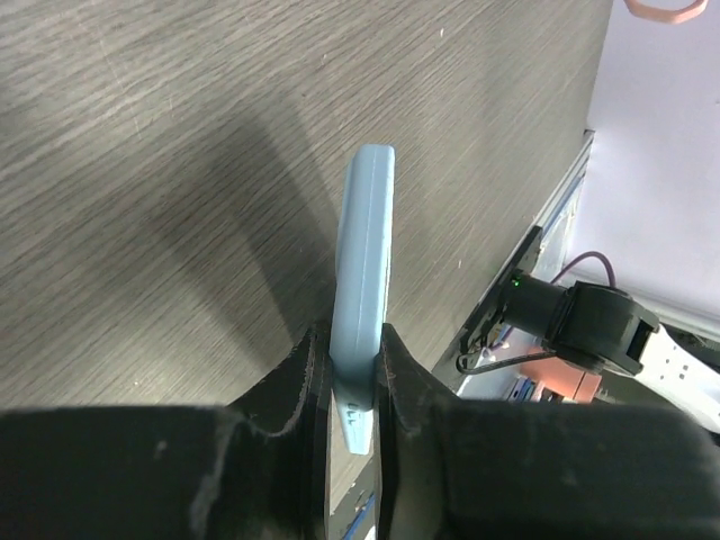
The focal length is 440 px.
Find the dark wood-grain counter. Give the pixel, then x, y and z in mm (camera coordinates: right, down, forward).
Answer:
(146, 169), at (-64, -31, 131)

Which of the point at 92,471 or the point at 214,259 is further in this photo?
the point at 214,259

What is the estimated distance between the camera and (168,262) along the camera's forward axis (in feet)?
0.48

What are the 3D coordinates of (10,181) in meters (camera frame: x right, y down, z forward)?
(-0.084, -0.022, 0.105)

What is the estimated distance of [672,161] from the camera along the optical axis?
23.93 inches

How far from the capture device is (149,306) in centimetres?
14.8

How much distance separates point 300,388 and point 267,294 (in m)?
0.11

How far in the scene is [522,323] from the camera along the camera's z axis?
497mm

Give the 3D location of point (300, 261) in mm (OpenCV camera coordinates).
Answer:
(-28, -5, 204)

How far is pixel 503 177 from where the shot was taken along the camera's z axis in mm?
392

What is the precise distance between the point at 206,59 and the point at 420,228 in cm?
18.6

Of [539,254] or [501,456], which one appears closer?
[501,456]

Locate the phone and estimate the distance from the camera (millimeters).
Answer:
[366, 270], 119 millimeters

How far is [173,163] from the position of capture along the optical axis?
0.14 m

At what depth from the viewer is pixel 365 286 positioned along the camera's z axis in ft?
0.38

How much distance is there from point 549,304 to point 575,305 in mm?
27

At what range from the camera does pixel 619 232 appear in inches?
28.98

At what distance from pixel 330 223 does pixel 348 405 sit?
0.359 feet

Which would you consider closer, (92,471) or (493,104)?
(92,471)
